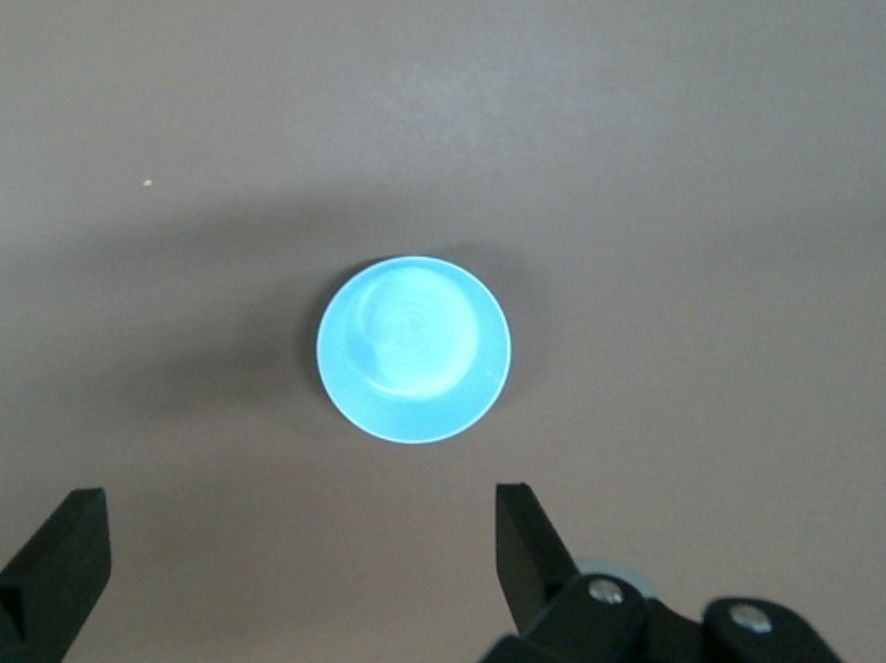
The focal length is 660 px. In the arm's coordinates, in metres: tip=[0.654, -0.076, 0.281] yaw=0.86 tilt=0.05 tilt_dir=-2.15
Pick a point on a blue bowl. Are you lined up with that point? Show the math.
Blue bowl: pixel (414, 347)
Spot straight below the gripper: (345, 299)
Offset right in the image ~ 0.045 m
Offset up in the image ~ -0.037 m
Image right, in the arm's axes = (cos(yaw), sin(yaw)) = (cos(0.86), sin(0.86)) = (0.652, 0.758)
Image up, in the arm's axes = (-sin(yaw), cos(yaw)) = (-0.758, 0.652)
Move = offset right * image right + offset up * image up = 0.045 * (0.652, 0.758) + (-0.037) * (-0.758, 0.652) = (0.057, 0.010) m
New position = tip + move = (0.654, -0.076) + (0.057, 0.010) = (0.711, -0.066) m
Distance to move = sqrt(0.057**2 + 0.010**2) = 0.058 m
Lined up (within 0.02 m)? 0.058 >= 0.02, so no
